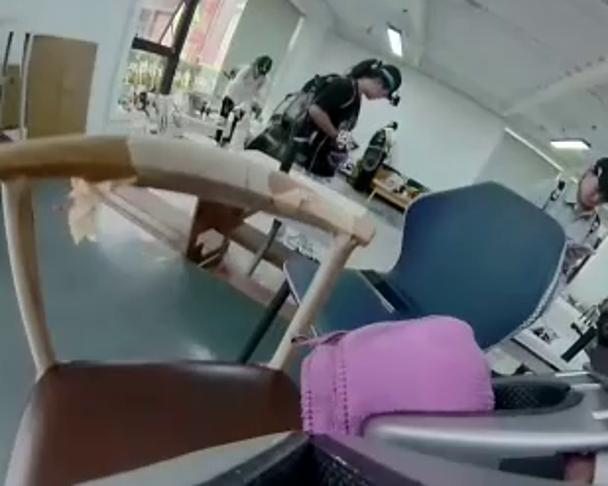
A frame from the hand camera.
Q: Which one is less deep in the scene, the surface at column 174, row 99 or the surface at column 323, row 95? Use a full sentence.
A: Between the surface at column 174, row 99 and the surface at column 323, row 95, the one more in the foreground is the surface at column 323, row 95.
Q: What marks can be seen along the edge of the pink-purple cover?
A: It has rows of small dark holes or stitch-like marks near its left edge.
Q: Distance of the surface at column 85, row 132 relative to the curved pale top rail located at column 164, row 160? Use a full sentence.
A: Going straight from the curved pale top rail located at column 164, row 160 to the surface at column 85, row 132 covers 9.7 feet.
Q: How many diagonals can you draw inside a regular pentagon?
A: A regular pentagon has five diagonals.
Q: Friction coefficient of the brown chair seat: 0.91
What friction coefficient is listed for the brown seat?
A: 0.91
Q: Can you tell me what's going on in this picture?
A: A tilted view of a bright workroom shows a wooden chair, a blue chair and a pink-purple cover up close, with people wearing head-mounted gear busy behind them.
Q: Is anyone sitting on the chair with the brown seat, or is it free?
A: It's free
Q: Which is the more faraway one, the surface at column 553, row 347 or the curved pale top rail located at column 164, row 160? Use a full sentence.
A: Of the surface at column 553, row 347 and the curved pale top rail located at column 164, row 160, the one with the larger depth is the surface at column 553, row 347.
